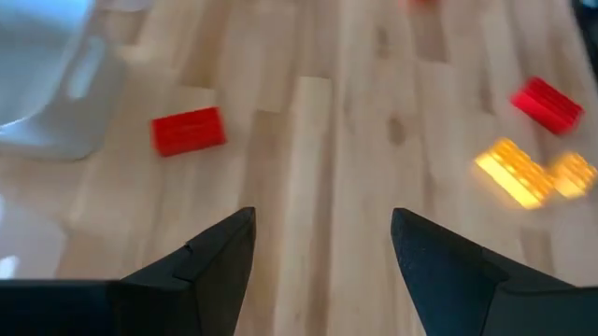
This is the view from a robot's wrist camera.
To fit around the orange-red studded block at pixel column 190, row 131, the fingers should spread 34mm.
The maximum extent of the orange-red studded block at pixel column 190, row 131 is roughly 60mm.
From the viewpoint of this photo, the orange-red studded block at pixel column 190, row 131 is 275mm away.
